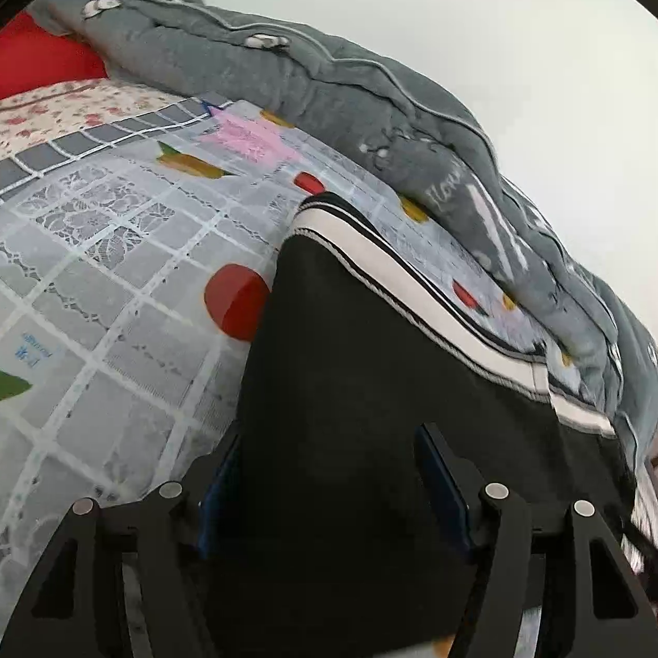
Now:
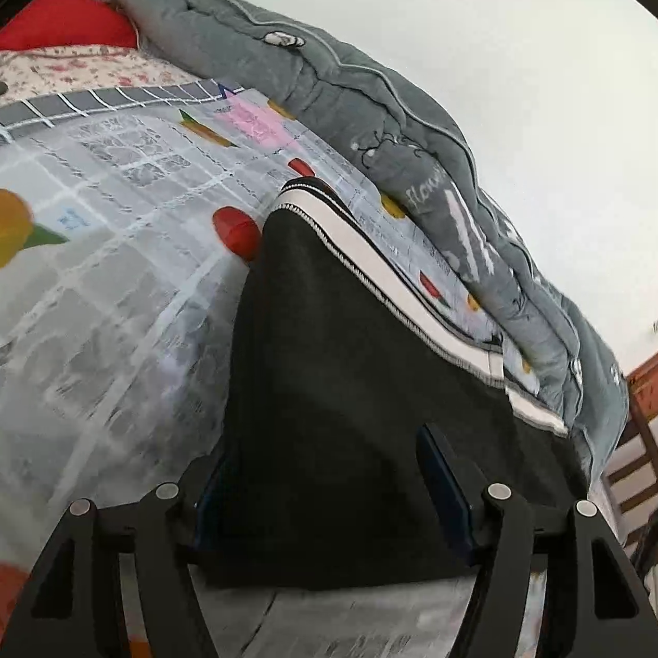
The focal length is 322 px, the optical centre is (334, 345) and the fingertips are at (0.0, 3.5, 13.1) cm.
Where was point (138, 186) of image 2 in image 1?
[106, 266]
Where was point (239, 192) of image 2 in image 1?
[238, 236]
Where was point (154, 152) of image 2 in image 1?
[127, 207]
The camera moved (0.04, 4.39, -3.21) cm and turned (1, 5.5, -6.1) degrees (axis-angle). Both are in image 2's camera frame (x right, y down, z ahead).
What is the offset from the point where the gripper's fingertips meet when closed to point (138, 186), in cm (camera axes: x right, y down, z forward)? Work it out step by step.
In image 1: (106, 266)
Lens distortion: too large to triangulate
Depth by eye ≈ 13.8 cm
Right of the camera ≈ -10.9 cm
Down from the camera ≈ -8.8 cm
Offset = (right, down, depth) - fingertips = (-10.9, -8.8, 13.8) - (0.0, 3.5, 13.1) = (-10.9, -12.3, 0.7) cm
Would closing now pinch that exact spot? no
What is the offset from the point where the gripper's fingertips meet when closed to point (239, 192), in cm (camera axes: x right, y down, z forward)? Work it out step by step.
In image 1: (238, 236)
Lens distortion: too large to triangulate
Depth by eye ≈ 21.2 cm
Right of the camera ≈ -7.1 cm
Down from the camera ≈ -11.4 cm
Offset = (right, down, depth) - fingertips = (-7.1, -11.4, 21.2) - (0.0, 3.5, 13.1) = (-7.1, -14.9, 8.1) cm
Would closing now pinch that exact spot? no
